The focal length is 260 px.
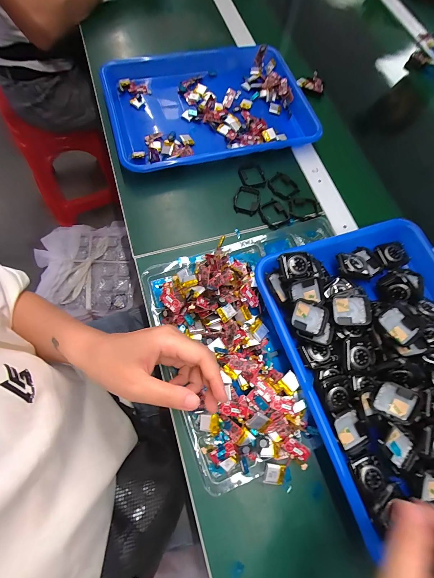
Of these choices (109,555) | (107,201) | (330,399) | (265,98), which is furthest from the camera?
(107,201)

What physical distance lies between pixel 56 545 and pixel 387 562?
9.45 inches

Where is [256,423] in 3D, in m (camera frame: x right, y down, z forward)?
(0.040, 0.138, 0.267)

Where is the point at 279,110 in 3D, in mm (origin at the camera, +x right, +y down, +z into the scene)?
(111, -316, 463)

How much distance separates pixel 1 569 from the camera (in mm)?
161

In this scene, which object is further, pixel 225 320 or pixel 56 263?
pixel 56 263

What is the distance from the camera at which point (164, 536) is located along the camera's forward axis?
1.091 ft

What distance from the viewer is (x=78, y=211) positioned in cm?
132.9

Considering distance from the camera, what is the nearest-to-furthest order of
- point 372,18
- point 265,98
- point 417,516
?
1. point 417,516
2. point 265,98
3. point 372,18

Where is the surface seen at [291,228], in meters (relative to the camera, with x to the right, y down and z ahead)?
(0.108, -0.088, 0.377)

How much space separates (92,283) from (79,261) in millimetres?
97

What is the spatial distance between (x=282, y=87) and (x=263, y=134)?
117mm

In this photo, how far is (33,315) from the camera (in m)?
0.296

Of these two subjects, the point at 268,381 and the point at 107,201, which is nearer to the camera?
the point at 268,381

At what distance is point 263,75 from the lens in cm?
47.0

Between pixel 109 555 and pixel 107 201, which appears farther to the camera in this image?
pixel 107 201

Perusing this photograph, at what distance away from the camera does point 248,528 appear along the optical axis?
0.264 m

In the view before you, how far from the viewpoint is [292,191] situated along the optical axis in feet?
1.341

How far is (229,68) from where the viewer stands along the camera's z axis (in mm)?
524

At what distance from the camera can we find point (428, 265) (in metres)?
0.357

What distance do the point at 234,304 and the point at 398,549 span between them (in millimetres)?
238

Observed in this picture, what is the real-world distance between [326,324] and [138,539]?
1.161ft
